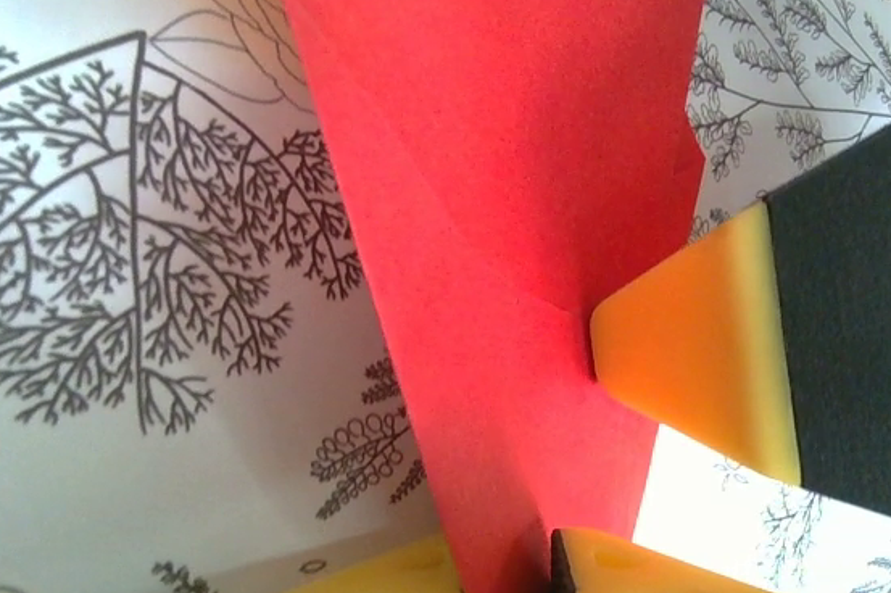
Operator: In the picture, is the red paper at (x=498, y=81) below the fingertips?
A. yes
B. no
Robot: B
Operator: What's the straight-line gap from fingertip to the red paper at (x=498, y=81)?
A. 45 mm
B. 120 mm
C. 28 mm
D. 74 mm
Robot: D
